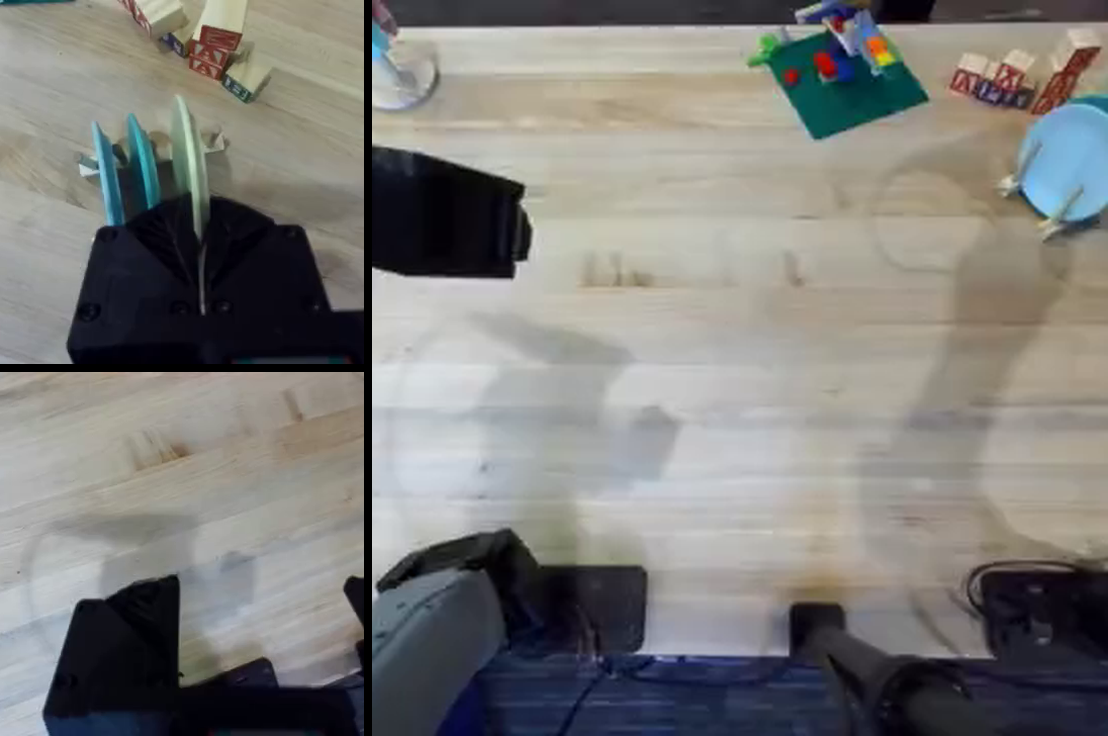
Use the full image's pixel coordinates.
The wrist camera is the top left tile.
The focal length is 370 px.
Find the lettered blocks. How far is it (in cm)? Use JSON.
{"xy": [208, 41], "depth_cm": 27.9}
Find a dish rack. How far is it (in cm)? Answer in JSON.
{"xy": [215, 142], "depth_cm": 33.6}
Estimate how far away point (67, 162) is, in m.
0.328
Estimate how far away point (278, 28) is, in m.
0.353
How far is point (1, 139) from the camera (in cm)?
32.7
